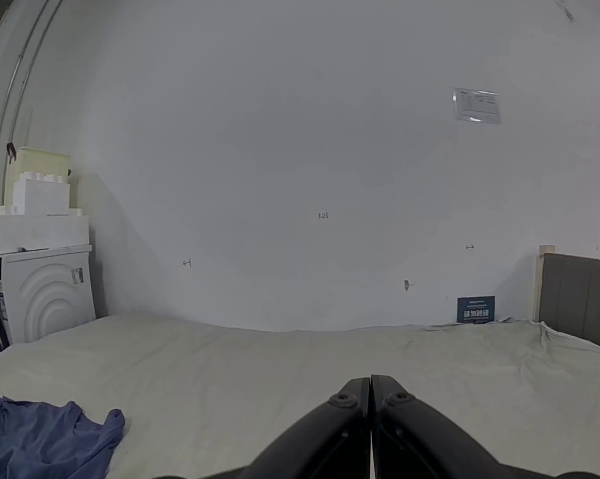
What distance separates the spot at (159, 76) from the camera, in cm? 136.4
Is the spot at (501, 177) or the spot at (153, 142) the nearer one? spot at (501, 177)
Depth estimate for the spot at (443, 107), please. Give it in cm. 106.9
Depth of the spot at (373, 106) from the viewer, in cm? 113.4
Please tell me the depth of the spot at (393, 320) as seen from the camera. Give it in cm. 113.3
